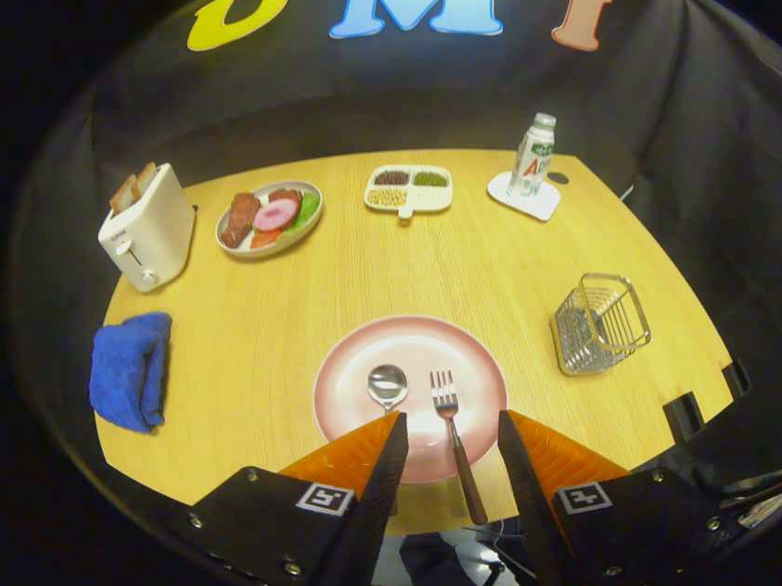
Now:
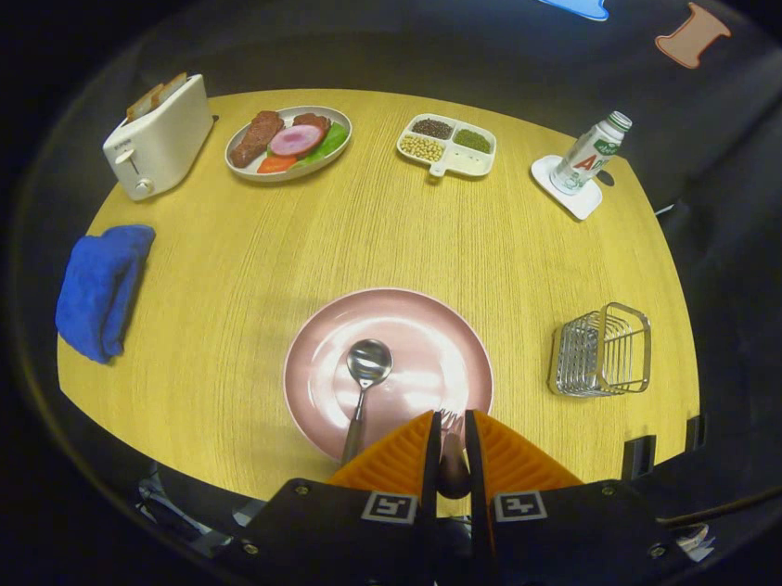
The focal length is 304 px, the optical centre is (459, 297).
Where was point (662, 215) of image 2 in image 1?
[628, 197]
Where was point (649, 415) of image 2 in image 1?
[678, 374]
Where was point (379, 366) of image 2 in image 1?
[397, 386]
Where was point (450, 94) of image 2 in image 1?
[397, 142]
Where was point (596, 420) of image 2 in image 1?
[623, 391]
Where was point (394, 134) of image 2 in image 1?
[360, 191]
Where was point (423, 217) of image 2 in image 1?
[404, 255]
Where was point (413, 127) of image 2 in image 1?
[374, 181]
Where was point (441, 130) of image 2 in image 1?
[399, 177]
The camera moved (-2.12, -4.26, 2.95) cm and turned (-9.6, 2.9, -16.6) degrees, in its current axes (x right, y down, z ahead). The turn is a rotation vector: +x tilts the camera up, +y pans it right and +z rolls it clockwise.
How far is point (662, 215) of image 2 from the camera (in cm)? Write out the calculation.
In image 1: (628, 197)
Lens distortion: too large to triangulate
Estimated depth: about 75.9 cm
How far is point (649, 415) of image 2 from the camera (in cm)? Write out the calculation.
In image 1: (678, 374)
Lens distortion: too large to triangulate
Estimated depth: about 33.9 cm
